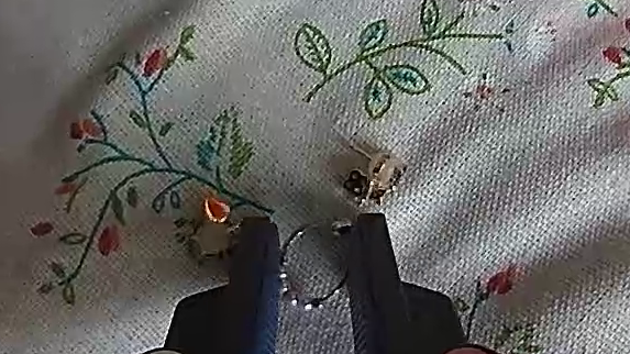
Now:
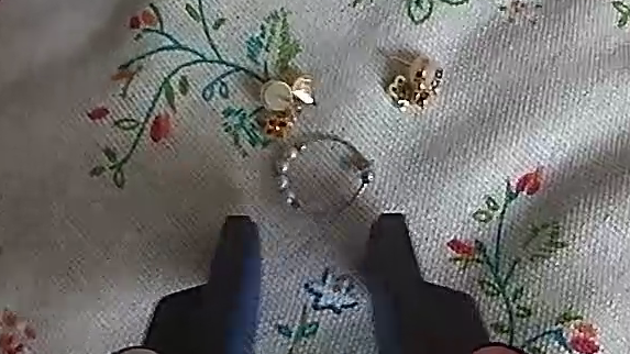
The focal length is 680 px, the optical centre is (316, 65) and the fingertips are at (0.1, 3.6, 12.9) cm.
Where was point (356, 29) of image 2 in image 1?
[311, 127]
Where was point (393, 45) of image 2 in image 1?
[350, 144]
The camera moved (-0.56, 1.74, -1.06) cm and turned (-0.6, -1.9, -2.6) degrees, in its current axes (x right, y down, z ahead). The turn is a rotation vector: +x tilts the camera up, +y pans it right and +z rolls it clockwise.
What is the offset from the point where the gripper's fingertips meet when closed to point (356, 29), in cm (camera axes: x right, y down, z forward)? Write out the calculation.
Same point in image 1: (311, 127)
Lens distortion: small
Corrected for the turn = (311, 127) rotated by (0.6, 1.9, 2.6) degrees = (331, 120)
Parallax in y = 120 - 29 = 91 px
Pixels from centre = 120 - 65 = 55 px
Depth = (focal length * move down - pixels from centre * move ahead) / parallax = (680 * 1.74 - 55 * (-1.06)) / 91 = (1183.2 - (-58.3)) / 91 = 1241.5 / 91 = 13.6 cm
Right of the camera = (x - centre x) * depth / focal length = (356 - 316) * 13.6 / 680 = 0.8 cm
Down from the camera = (y - centre y) * depth / focal length = (29 - 65) * 13.6 / 680 = -0.7 cm
From the fingertips = (right, down, depth) - fingertips = (0.8, -0.7, 13.6) - (0.1, 3.6, 12.9) = (0.7, -4.3, 0.7) cm
Between the fingers? no
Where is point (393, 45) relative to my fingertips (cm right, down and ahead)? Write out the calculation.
Same point in image 1: (350, 144)
Lens distortion: small
Corrected for the turn = (350, 144) rotated by (0.6, 1.9, 2.6) degrees = (369, 139)
Parallax in y = 139 - 45 = 94 px
Pixels from centre = 139 - 65 = 74 px
Depth = (focal length * move down - pixels from centre * move ahead) / parallax = (680 * 1.74 - 74 * (-1.06)) / 94 = (1183.2 - (-78.44)) / 94 = 1261.64 / 94 = 13.4 cm
Right of the camera = (x - centre x) * depth / focal length = (393 - 316) * 13.4 / 680 = 1.5 cm
Down from the camera = (y - centre y) * depth / focal length = (45 - 65) * 13.4 / 680 = -0.4 cm
From the fingertips = (right, down, depth) - fingertips = (1.5, -0.4, 13.4) - (0.1, 3.6, 12.9) = (1.4, -4.0, 0.5) cm
Between the fingers? no
